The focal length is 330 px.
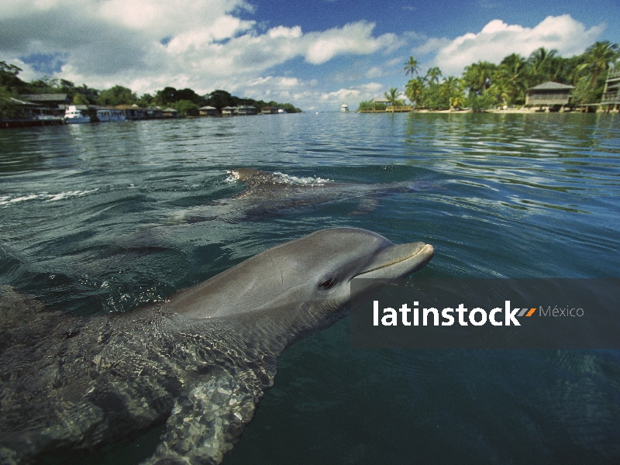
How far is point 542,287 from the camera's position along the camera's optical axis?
3.82 metres

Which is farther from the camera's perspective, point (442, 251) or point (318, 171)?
point (318, 171)

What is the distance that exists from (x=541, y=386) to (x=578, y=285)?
202 centimetres

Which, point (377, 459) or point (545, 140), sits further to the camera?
point (545, 140)

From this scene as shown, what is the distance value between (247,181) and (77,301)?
19.2ft

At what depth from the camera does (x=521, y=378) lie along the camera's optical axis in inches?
100

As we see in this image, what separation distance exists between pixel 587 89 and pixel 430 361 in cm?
7436

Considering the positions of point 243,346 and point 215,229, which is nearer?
point 243,346

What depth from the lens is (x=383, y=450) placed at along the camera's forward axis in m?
2.08

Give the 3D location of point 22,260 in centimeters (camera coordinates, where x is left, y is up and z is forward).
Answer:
(408, -40, 482)

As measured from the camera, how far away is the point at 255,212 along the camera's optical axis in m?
6.77

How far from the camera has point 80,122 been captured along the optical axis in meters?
68.4

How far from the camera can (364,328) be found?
317cm

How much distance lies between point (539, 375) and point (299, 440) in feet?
6.27

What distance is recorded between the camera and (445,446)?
2.10 m

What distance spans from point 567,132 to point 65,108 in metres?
92.0

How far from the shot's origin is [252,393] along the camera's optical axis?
246cm

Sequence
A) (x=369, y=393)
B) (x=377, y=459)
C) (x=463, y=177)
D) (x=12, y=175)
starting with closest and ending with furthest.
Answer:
(x=377, y=459) → (x=369, y=393) → (x=463, y=177) → (x=12, y=175)

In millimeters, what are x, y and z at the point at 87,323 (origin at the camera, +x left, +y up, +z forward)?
(1930, -793, 2946)

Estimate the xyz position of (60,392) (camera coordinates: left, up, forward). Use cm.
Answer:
(170, -109, 231)

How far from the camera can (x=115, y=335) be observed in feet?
9.13

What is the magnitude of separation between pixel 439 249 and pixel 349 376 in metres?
2.87

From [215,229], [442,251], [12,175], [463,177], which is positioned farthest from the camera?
[12,175]
